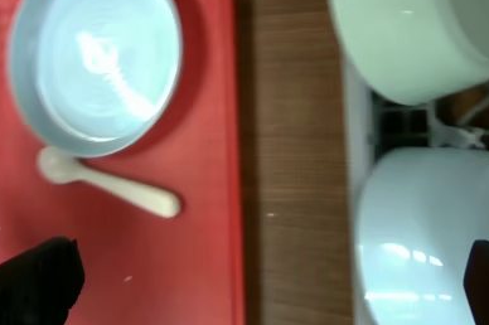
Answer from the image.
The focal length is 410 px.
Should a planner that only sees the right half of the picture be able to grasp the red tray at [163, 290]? No.
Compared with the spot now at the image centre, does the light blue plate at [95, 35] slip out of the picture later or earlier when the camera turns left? Later.
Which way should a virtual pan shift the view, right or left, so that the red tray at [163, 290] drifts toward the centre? Left.
